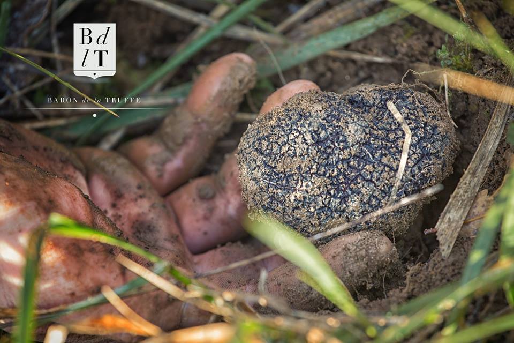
Query: In this picture, how far from the camera is the dirt-covered truffle near (343, 157)? Give it in mm.
Result: In this image, the depth of the dirt-covered truffle near (343, 157) is roughly 213 millimeters.
Query: What would a ruler say the dirt-covered truffle near (343, 157) is, lengthwise? Give it in mm.
Result: The length of the dirt-covered truffle near (343, 157) is about 63 millimeters.
